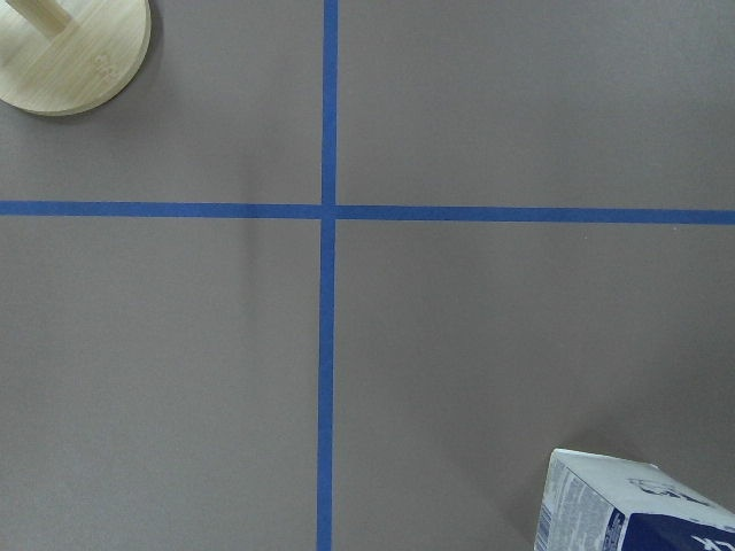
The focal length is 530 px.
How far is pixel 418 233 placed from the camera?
0.38 meters

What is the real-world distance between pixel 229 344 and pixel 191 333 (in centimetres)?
2.7

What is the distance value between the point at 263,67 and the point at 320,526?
12.71 inches

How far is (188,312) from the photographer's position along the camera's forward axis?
37.1 cm

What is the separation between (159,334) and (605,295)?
12.30 inches

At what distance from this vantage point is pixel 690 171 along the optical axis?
37.8 cm

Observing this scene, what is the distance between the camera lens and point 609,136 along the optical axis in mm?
379

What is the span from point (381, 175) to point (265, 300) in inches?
4.71

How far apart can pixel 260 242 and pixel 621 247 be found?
0.25 m

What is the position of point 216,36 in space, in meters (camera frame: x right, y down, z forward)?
(-0.108, -0.172, 0.379)

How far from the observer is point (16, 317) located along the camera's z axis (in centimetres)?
37.1

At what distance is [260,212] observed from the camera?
0.37 metres

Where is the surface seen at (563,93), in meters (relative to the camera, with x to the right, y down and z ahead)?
(0.139, -0.132, 0.379)

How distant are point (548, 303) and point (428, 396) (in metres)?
0.11

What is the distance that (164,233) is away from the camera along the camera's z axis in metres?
0.37

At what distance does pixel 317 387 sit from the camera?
1.213 feet

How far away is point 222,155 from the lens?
14.79 inches

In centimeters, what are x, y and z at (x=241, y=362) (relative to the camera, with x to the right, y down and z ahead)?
(-8.7, 5.8, 37.0)
